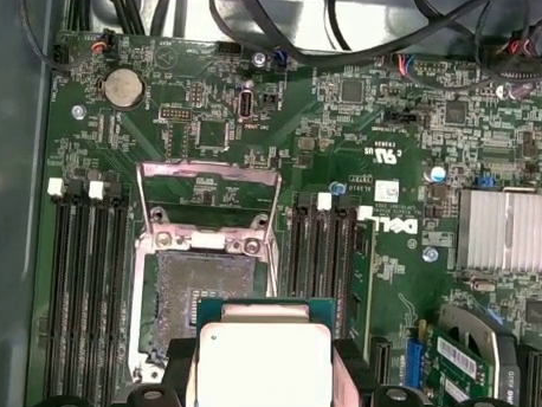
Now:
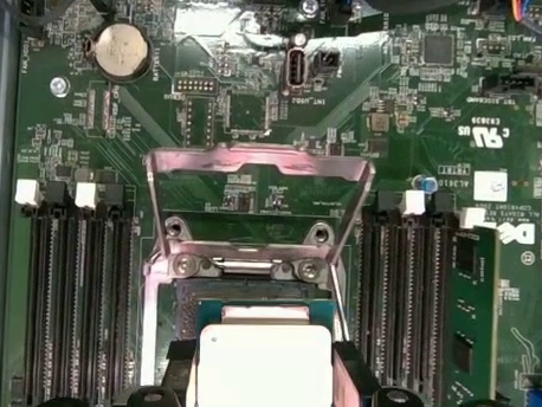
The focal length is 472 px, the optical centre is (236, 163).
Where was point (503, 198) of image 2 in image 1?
[395, 200]
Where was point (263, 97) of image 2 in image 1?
[223, 123]
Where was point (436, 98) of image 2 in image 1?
[349, 127]
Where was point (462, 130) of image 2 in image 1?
[367, 150]
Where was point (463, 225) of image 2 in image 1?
[358, 217]
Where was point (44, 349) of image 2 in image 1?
[63, 298]
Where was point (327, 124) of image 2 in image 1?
[269, 144]
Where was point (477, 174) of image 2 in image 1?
[377, 182]
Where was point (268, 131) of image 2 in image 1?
[226, 148]
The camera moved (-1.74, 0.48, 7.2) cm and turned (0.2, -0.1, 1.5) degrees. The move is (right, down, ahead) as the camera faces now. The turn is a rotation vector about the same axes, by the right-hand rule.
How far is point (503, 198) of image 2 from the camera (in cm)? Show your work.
In image 1: (395, 200)
Lens distortion: small
With the camera's turn undone = (395, 200) rotated by (-0.2, 0.1, -1.5) degrees = (397, 197)
Shift in x = 397 - 503 = -106 px
Pixels from centre = 397 - 236 = 161 px
Depth = (focal length · move right - pixels from centre · move ahead) / shift = (472 · (-1.74) - 161 · 7.2) / (-106) = (-821.28 - 1159.2) / (-106) = -1980.48 / (-106) = 18.7 cm
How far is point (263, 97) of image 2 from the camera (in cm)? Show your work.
In image 1: (223, 123)
Lens distortion: small
With the camera's turn undone = (223, 123) rotated by (-0.2, 0.1, -1.5) degrees = (223, 125)
Shift in x = 223 - 263 = -40 px
Pixels from centre = 223 - 236 = -13 px
Depth = (focal length · move right - pixels from centre · move ahead) / shift = (472 · (-1.74) - (-13) · 7.2) / (-40) = (-821.28 - (-93.6)) / (-40) = -727.68 / (-40) = 18.2 cm
